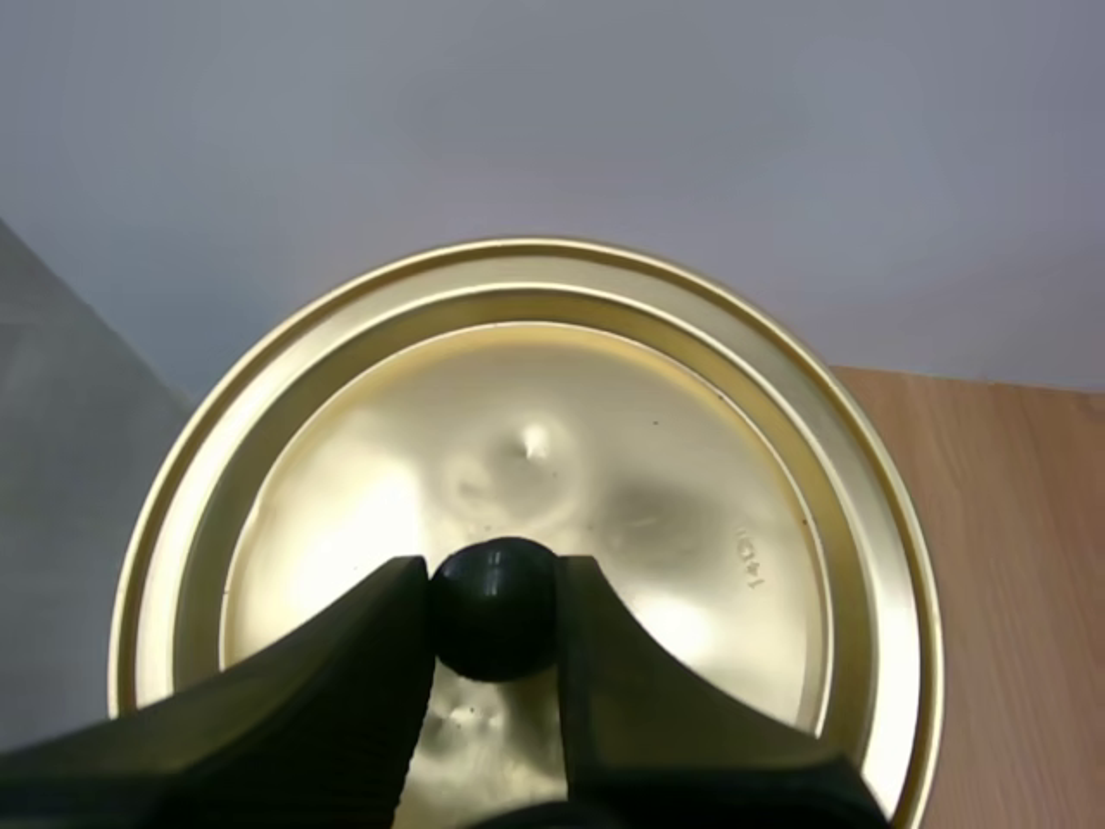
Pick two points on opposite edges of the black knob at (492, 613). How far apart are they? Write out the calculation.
Actual size ~ 2.5 cm
Endpoints: (492, 539), (492, 681)
Size in the image = 681 - 539 = 142 px
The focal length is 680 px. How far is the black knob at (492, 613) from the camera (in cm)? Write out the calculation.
Distance from the camera = focal length * actual size / size in the image = 680 * 2.5 / 142 = 12.0 cm
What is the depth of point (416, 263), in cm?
15.2
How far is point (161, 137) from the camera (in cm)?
28.8
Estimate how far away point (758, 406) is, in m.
0.14
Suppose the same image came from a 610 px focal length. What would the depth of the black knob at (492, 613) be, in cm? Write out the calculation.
Distance from the camera = focal length * actual size / size in the image = 610 * 2.5 / 142 = 10.7 cm
